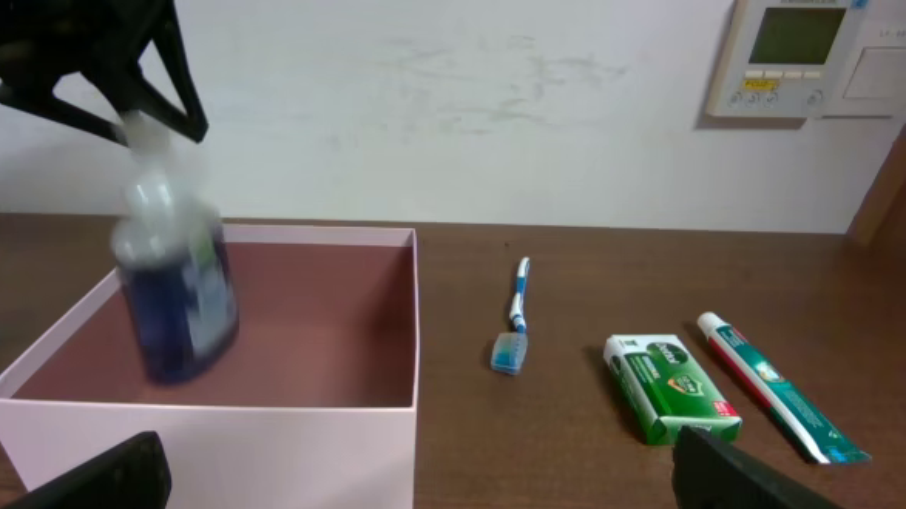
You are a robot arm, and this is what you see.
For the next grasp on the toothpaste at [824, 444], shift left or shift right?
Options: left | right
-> right
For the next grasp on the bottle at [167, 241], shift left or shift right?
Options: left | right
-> left
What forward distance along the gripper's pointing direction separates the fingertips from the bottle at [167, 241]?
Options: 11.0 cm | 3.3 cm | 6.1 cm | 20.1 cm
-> 20.1 cm
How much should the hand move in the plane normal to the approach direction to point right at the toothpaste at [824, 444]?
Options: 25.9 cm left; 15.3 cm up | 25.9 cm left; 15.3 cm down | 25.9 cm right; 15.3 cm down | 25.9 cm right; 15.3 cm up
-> 25.9 cm right; 15.3 cm down
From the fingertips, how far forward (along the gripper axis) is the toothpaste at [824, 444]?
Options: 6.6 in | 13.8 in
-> 6.6 in
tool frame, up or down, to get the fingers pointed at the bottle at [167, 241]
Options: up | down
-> down
